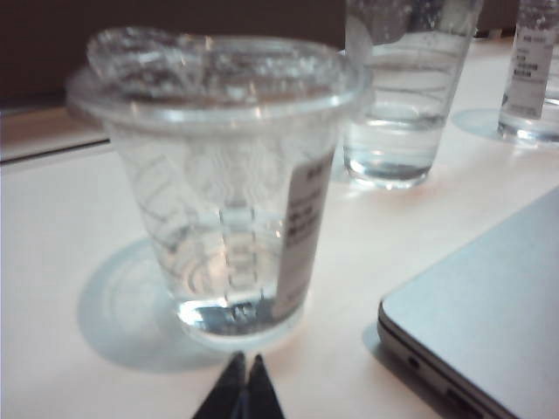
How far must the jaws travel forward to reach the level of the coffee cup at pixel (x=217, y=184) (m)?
Still 0.044m.
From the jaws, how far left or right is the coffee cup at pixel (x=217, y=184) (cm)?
Approximately 1.2cm to the left.
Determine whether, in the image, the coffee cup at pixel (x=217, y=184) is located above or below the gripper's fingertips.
The coffee cup at pixel (x=217, y=184) appears above the gripper's fingertips in the image.
